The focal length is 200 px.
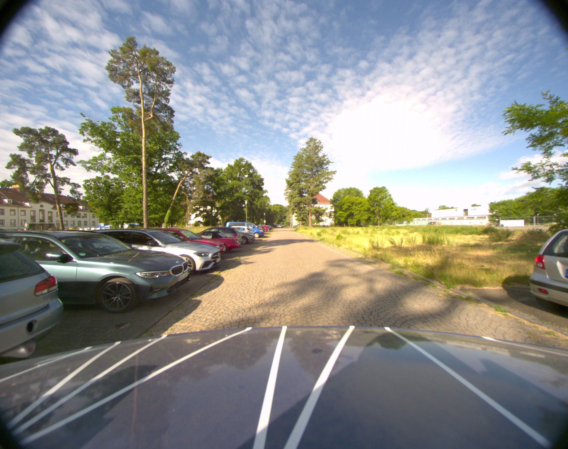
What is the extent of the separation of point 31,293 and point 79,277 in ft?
4.56

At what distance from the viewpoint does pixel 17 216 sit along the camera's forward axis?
72.6m

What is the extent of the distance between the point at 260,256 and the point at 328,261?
153 inches

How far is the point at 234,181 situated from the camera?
69.6 meters

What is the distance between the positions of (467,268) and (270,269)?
22.2 feet

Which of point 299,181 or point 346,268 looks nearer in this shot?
point 346,268

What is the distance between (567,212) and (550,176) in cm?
231

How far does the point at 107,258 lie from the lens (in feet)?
14.5

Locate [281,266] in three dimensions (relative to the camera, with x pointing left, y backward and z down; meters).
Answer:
(0.15, -7.82, 1.56)

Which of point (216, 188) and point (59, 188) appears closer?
point (59, 188)

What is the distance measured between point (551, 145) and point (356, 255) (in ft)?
23.4

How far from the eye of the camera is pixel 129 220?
200 ft

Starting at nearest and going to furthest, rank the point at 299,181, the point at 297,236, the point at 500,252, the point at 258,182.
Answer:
1. the point at 500,252
2. the point at 297,236
3. the point at 299,181
4. the point at 258,182

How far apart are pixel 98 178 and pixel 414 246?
82.3 m

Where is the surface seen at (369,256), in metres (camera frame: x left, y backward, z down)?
(-3.98, -9.44, 1.40)

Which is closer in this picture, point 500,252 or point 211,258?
point 211,258

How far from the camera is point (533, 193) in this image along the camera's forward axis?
6.93 metres

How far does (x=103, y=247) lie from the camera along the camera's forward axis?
4789mm

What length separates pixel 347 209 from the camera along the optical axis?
233 feet

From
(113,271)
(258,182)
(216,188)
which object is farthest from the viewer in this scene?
(258,182)

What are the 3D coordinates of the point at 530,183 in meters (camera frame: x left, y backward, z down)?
(-9.55, -7.76, -1.67)

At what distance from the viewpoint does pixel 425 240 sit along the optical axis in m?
12.4

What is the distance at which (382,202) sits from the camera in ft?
172
